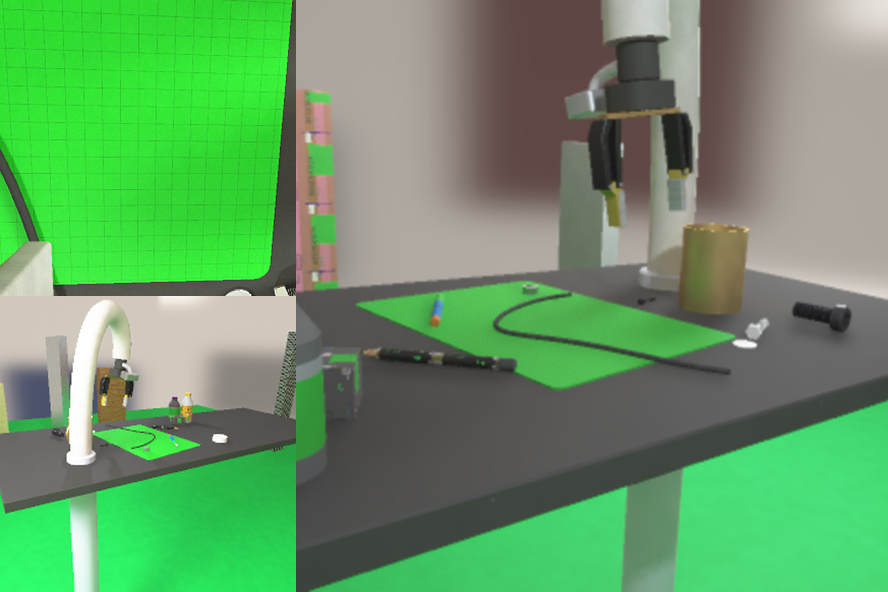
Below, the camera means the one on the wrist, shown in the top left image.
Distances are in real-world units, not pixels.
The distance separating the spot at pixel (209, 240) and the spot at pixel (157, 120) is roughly 89 millimetres.
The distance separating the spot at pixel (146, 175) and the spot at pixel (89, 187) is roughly 37 millimetres.
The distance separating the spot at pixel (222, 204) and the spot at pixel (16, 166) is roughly 130 millimetres.
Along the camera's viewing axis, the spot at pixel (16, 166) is 245 millimetres out.
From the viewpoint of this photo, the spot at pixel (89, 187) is 248 millimetres away.
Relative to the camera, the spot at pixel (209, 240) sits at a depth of 256 millimetres.
